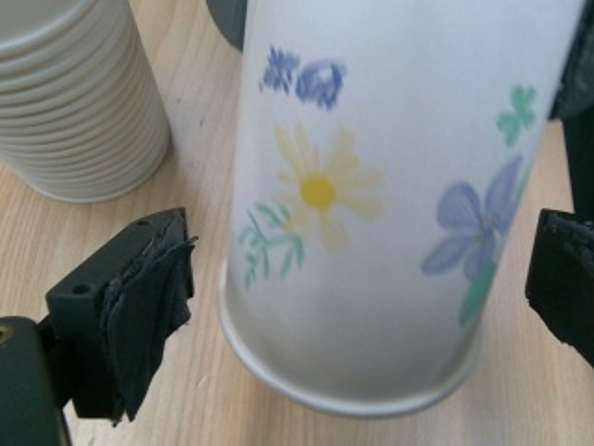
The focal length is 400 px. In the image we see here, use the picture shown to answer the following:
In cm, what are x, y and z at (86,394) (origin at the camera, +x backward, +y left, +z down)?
(-6.9, 3.5, 2.9)

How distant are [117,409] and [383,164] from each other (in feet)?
0.202

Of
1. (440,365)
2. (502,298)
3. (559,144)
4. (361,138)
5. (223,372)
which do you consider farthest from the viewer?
(559,144)

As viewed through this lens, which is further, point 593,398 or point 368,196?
point 593,398

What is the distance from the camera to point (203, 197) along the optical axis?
0.197 meters

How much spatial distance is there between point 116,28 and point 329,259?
0.357 feet

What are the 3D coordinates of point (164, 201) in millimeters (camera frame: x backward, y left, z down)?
(-195, 63, -10)

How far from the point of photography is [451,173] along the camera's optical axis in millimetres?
63

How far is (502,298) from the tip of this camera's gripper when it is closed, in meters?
0.124

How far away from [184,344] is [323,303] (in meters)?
0.116

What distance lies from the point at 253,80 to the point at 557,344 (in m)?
0.198

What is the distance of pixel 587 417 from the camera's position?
17.8cm

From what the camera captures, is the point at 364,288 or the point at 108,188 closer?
the point at 364,288

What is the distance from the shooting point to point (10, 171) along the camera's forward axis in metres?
0.192

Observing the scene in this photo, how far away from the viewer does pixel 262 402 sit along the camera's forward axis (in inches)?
6.65

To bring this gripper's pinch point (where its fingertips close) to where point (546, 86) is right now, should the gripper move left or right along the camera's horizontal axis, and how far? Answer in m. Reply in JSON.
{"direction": "right", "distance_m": 0.023}

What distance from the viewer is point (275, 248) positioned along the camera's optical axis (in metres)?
0.077

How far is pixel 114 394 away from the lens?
6.9 centimetres

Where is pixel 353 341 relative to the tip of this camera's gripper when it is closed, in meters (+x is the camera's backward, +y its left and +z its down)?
(0.032, 0.005, 0.021)

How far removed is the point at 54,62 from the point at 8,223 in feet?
0.333

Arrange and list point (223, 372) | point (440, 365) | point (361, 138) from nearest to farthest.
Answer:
point (361, 138) < point (440, 365) < point (223, 372)

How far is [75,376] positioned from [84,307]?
14 mm

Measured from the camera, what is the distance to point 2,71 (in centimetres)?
11.1

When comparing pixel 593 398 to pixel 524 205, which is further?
pixel 524 205

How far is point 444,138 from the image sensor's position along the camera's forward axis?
0.061 meters

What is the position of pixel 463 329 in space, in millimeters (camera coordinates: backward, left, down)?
(-81, -34, 22)

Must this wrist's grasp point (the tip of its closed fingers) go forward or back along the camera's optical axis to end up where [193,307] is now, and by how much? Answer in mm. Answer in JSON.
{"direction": "forward", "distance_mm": 69}
